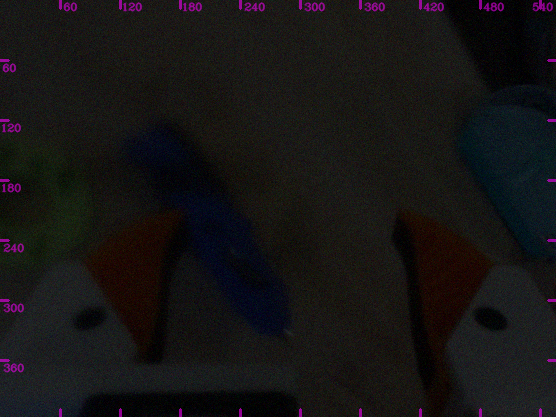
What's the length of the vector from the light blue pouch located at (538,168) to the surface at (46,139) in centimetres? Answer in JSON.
{"result_cm": 50.6}
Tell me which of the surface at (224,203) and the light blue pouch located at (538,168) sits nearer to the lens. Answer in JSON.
{"result": "surface at (224,203)"}
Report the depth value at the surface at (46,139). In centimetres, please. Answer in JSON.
{"result_cm": 33.0}
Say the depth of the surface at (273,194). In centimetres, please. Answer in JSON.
{"result_cm": 42.2}
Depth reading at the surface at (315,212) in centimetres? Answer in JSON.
{"result_cm": 44.6}
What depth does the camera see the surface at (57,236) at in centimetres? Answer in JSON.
{"result_cm": 32.4}
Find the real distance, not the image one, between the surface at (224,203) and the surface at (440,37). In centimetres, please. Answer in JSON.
{"result_cm": 33.4}
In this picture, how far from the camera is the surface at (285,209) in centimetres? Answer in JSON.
{"result_cm": 43.0}
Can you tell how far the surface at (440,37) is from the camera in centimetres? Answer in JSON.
{"result_cm": 48.9}
